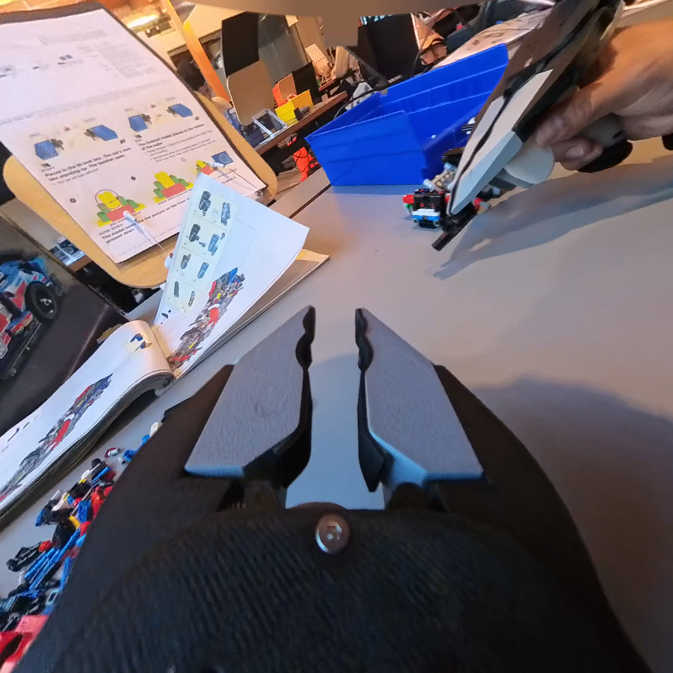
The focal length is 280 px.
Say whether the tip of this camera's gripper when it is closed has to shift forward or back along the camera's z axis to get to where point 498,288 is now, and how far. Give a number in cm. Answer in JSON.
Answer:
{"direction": "forward", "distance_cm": 8.0}

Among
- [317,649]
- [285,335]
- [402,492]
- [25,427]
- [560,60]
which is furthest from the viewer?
[25,427]

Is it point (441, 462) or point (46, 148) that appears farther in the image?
point (46, 148)

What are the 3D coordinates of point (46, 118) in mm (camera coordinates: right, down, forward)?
(-413, -311, 402)

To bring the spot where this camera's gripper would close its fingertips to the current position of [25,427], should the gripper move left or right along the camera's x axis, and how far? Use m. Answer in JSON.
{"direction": "left", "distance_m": 0.417}

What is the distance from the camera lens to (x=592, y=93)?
0.201 metres

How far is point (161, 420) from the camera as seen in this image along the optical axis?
0.897 feet

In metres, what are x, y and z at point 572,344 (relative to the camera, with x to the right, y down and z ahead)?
(0.148, 0.005, 0.177)

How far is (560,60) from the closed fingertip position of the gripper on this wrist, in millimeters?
232

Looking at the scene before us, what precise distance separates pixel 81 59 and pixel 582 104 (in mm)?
697

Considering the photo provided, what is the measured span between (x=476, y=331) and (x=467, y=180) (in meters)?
0.126

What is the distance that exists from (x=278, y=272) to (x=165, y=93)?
1.366 ft

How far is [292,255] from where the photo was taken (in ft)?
1.194

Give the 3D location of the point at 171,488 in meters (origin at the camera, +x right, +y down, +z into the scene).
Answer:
(-0.035, 0.032, 0.060)

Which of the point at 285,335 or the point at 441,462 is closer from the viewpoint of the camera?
the point at 441,462

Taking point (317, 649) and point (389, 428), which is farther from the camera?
point (389, 428)

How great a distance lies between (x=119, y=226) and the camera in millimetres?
416

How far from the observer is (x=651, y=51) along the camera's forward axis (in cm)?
19.0

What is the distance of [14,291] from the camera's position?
38.4 cm

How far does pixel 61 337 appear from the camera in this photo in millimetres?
428

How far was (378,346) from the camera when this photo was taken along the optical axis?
10.3 centimetres

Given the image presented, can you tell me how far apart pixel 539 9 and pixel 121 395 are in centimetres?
98.5

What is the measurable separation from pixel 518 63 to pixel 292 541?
1.144 feet

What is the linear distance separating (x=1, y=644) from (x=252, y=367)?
0.873ft

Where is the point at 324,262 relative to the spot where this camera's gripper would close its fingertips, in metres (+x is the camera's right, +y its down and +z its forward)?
(-0.016, -0.087, 0.235)

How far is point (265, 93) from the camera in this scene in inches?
69.26

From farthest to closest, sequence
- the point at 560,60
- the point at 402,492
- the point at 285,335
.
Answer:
the point at 560,60
the point at 285,335
the point at 402,492
